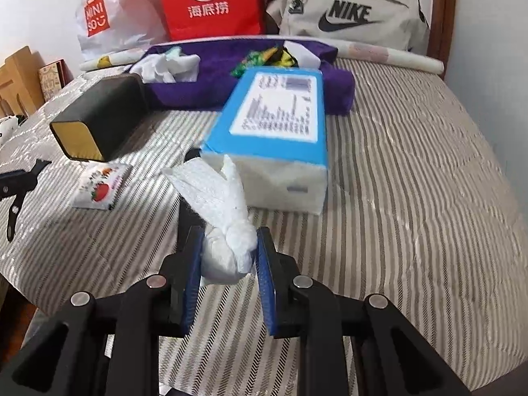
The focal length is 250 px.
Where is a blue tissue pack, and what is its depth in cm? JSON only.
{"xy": [270, 127], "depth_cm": 18.3}
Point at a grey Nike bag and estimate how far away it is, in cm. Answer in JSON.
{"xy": [306, 2], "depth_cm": 41.6}
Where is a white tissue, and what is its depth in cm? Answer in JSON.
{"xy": [216, 195], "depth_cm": 13.9}
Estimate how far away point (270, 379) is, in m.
0.111
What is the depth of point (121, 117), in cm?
29.2
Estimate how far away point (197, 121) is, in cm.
31.6
